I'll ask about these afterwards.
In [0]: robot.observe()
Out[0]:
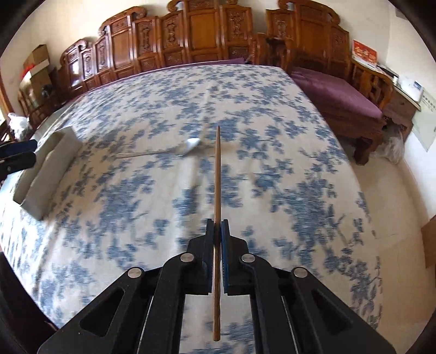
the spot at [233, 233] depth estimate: 6in
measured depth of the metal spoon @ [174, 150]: 9in
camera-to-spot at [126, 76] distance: 42in
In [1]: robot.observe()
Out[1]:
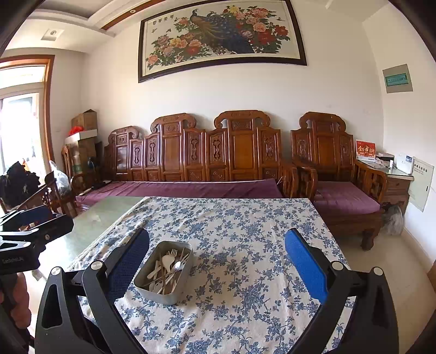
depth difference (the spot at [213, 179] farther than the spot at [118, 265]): 60in
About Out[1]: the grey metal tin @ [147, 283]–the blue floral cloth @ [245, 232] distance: 16in
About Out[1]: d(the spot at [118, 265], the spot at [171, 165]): 66in
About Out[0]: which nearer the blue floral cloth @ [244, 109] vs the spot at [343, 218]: the spot at [343, 218]
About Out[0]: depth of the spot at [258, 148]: 9in
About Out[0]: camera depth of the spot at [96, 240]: 6in
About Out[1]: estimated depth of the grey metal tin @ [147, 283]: 15in
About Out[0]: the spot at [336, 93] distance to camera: 23in
